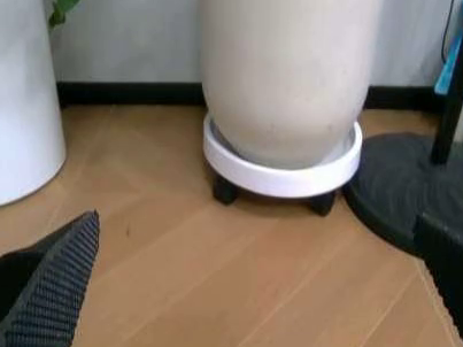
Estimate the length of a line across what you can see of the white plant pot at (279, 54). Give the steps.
True size: about 35.1 cm
Edge pixels: (202, 54), (373, 54)
Size in pixels = 373 - 202 = 171 px
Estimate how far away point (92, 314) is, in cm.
68.3
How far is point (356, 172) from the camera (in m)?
0.911
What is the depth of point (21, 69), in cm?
82.6
